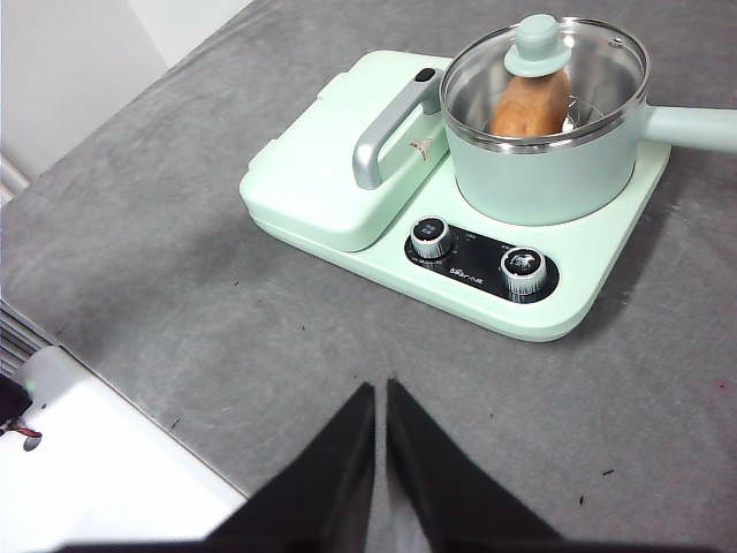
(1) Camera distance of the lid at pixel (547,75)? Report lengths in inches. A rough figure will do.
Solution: about 16 in
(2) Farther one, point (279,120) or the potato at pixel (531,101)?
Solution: point (279,120)
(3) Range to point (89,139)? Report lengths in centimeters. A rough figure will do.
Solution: about 84 cm
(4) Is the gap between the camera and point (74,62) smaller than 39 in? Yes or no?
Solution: no
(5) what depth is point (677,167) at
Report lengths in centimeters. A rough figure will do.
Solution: about 50 cm
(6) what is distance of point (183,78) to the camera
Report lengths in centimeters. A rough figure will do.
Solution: about 89 cm
